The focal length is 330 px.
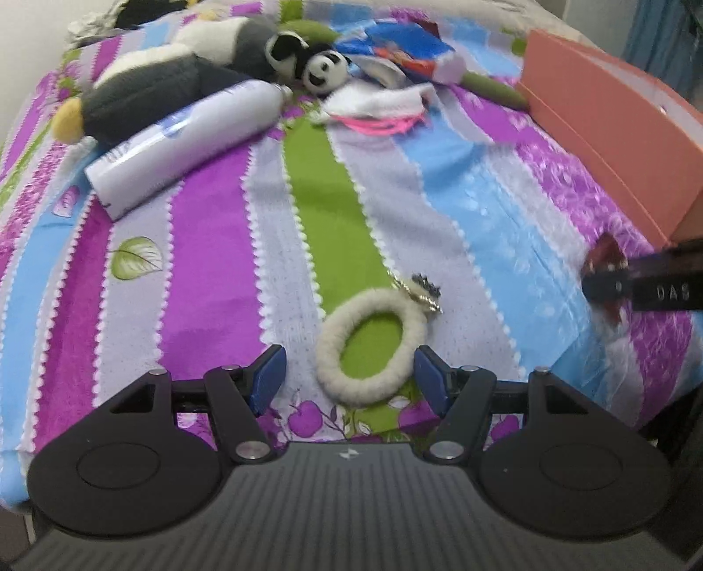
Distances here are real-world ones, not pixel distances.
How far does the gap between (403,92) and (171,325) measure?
11.42 inches

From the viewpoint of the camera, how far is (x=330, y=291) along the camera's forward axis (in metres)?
0.19

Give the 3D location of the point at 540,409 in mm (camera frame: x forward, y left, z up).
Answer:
(69, -48, -34)

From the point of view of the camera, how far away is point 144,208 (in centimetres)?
23.8

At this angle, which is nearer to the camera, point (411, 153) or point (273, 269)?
point (273, 269)

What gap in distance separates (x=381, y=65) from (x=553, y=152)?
21.0 cm

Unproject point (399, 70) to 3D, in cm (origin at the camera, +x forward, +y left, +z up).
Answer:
(31.0, -5.4, 22.7)

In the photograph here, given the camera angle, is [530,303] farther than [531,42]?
No

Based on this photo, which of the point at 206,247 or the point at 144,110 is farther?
the point at 144,110

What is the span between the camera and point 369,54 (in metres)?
0.33

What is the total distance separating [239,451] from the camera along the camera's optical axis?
0.06 m

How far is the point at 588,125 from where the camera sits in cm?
25.7

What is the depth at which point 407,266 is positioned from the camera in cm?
20.7

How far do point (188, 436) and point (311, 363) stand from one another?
11.2 cm

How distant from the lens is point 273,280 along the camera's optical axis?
0.651 ft

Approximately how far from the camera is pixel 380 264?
0.21m

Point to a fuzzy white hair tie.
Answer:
(371, 347)

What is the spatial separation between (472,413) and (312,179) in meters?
0.20
